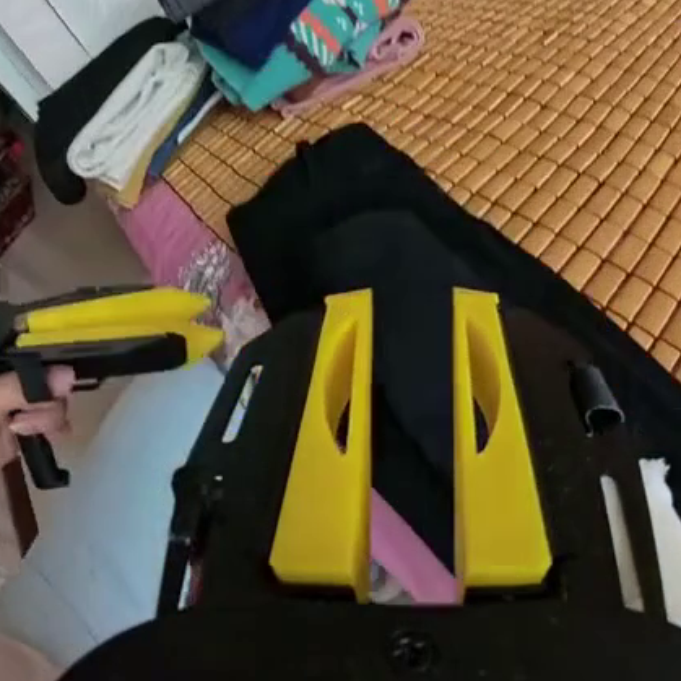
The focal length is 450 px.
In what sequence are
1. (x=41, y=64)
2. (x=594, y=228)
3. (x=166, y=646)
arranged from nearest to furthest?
(x=166, y=646)
(x=594, y=228)
(x=41, y=64)

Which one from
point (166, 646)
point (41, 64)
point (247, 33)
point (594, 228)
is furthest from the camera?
point (41, 64)

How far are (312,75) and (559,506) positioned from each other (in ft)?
2.04

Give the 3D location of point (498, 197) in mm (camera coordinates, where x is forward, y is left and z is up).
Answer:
(399, -148, 135)

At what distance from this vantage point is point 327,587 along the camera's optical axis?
62 mm

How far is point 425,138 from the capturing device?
1.565 feet

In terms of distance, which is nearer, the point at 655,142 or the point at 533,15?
the point at 655,142

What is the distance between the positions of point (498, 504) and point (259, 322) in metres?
0.41

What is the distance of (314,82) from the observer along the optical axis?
56.9 cm

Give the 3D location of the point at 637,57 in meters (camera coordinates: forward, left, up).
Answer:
(0.414, -0.361, 0.350)

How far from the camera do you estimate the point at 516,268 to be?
1.123 feet

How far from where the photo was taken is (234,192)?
1.895 ft

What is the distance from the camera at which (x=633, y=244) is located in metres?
0.32

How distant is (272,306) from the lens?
42.0 cm

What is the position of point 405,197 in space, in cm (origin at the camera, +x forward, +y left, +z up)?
(39.0, -5.6, 12.7)

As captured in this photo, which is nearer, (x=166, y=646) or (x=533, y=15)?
(x=166, y=646)

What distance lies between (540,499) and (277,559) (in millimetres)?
41

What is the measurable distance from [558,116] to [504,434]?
0.48m

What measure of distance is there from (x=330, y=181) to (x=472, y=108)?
0.21m

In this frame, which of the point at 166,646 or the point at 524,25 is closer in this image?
the point at 166,646

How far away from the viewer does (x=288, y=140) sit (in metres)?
0.58

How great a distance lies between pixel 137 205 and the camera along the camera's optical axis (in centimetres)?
70.8

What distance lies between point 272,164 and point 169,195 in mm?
196
